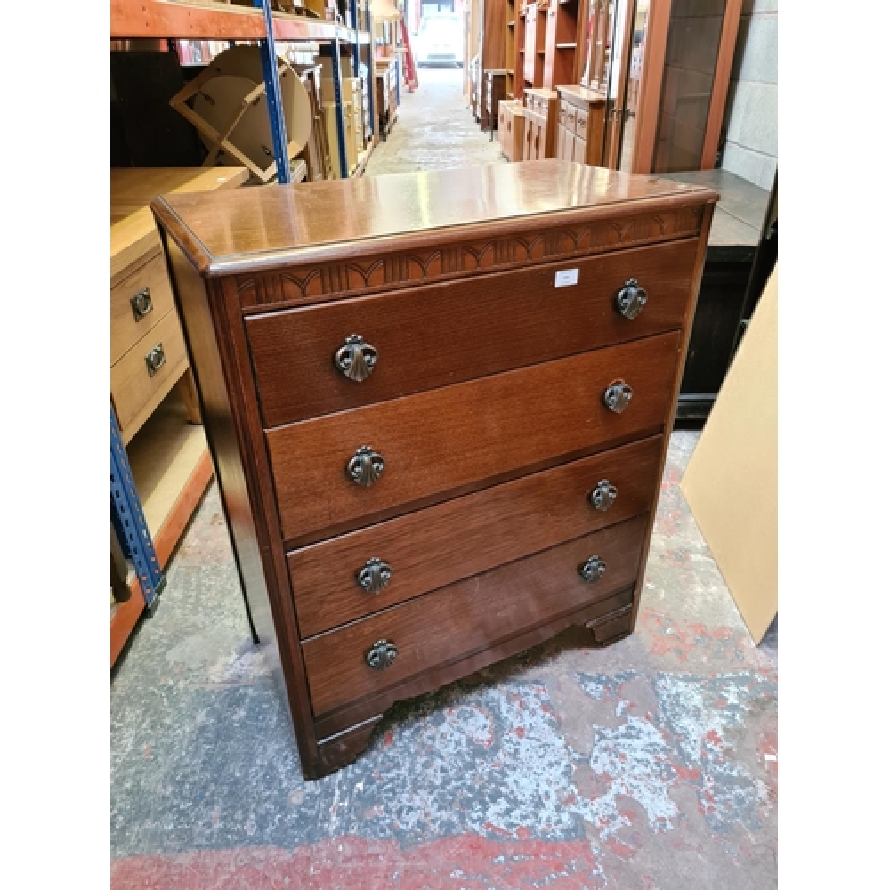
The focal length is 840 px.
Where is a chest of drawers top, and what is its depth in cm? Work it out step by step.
Pixel: (429, 223)
Endpoints: (173, 234), (712, 196)
Size in the image = √((712 - 173)² + (234 - 196)²) = 540 px
Real size ≈ 71.0 cm
Depth = focal length · real size / size in the image = 840 · 71.0 / 540 = 110.4 cm
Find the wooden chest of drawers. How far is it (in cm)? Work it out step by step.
Pixel: (436, 412)
Endpoints: (303, 769), (543, 161)
Size in the image = √((543 - 303)² + (769 - 161)²) = 654 px
Real size ≈ 89.8 cm
Depth = focal length · real size / size in the image = 840 · 89.8 / 654 = 115.3 cm
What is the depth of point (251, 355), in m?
0.982
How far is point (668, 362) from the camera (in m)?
1.275
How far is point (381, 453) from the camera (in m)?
1.108
